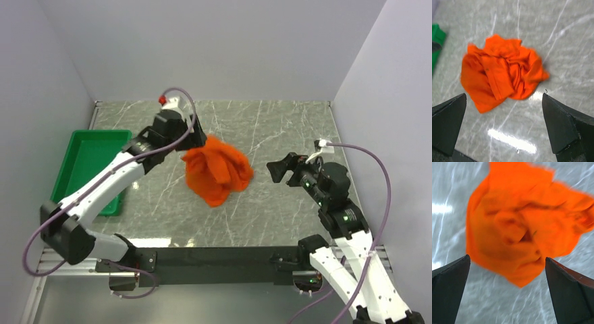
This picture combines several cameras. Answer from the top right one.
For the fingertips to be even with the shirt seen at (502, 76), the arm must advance 0.18 metres.
